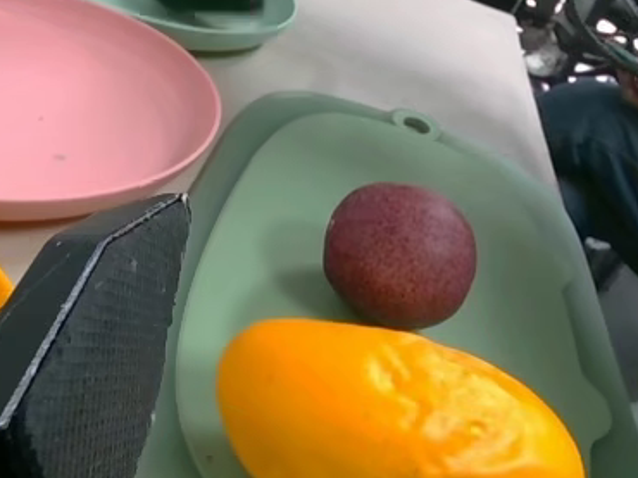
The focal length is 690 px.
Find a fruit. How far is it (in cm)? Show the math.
Position in the image: (388, 437)
Endpoints: (219, 407), (585, 477)
Span in the image = √((585 - 219)² + (477 - 407)²) = 373 px
True span ≈ 10.3 cm
Depth = focal length × true span / span in the image = 690 × 10.3 / 373 = 19.1 cm
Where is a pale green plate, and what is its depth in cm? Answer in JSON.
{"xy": [259, 270], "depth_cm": 27.5}
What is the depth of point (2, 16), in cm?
36.5
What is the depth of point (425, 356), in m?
0.19
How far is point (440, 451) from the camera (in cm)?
17.3
